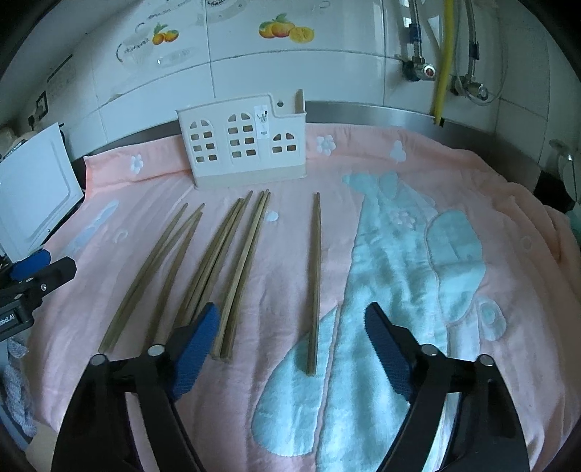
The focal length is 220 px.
What distance is the lone chopstick at (315, 276) from the camera at? No need to be exact. Write numbers in words.

twenty-one centimetres

how far is the lone chopstick at (315, 276) from the point at (270, 332) in real life
No need to be exact. Write numbers in words.

seven centimetres

Looking at this photo, what's the depth of the point at (171, 292)? No need to be exact. Write numbers in words.

twenty centimetres

what is distance of the point at (270, 332) to the camera
No need to be exact. Write numbers in words.

seventeen centimetres

By what amount is the point at (98, 254) deeper than the point at (146, 364)? No need to be exact. Write numbers in words.

eighteen centimetres

Calculate the distance from the point at (171, 292) to the point at (146, 364). No need to be exact. Write numbers in words.

fifteen centimetres

How far back from the point at (313, 212) is the point at (152, 132) along the optical axis? No need to be exact. Write numbers in words.

ten centimetres

